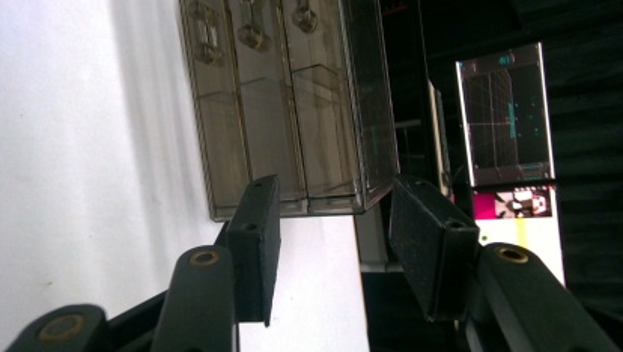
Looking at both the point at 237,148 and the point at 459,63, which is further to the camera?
the point at 459,63

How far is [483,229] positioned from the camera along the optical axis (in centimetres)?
141.9

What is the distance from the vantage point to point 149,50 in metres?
0.184

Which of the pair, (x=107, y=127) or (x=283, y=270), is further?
(x=283, y=270)

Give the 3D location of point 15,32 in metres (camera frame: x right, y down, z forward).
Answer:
(-0.116, -0.056, 0.126)

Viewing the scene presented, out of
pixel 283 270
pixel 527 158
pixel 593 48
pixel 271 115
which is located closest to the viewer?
pixel 271 115

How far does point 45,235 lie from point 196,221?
82mm

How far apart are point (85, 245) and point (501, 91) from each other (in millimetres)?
1535

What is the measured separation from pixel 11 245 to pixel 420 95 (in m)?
1.183

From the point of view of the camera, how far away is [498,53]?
1329 millimetres

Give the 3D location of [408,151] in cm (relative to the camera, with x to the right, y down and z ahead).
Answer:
(43.1, -11.0, 146.0)

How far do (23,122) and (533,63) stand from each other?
5.209 ft

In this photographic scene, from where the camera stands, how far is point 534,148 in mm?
1324

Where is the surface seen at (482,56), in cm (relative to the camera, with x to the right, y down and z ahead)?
(70.4, -49.3, 135.0)

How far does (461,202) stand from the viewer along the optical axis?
145.5 cm

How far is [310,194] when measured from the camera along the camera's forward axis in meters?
0.183

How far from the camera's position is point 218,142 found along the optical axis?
0.205m

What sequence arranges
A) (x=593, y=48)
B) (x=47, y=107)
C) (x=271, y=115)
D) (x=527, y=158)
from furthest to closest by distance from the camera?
1. (x=593, y=48)
2. (x=527, y=158)
3. (x=271, y=115)
4. (x=47, y=107)

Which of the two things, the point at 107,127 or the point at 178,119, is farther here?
the point at 178,119

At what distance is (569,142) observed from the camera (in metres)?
1.506

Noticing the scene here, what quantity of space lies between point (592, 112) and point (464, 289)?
1876 millimetres

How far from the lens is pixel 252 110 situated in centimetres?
19.3

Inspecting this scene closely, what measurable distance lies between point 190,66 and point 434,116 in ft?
3.661
